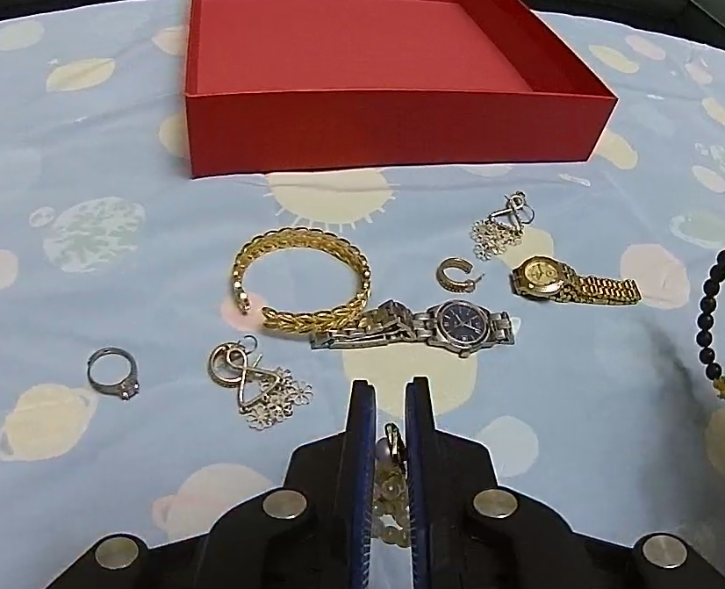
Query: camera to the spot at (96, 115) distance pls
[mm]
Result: about 286 mm
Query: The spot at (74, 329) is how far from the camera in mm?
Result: about 201 mm
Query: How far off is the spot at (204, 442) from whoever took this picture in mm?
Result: about 183 mm
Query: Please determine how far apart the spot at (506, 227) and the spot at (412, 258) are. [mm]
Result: about 56 mm
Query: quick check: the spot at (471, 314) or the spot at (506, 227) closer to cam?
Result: the spot at (471, 314)
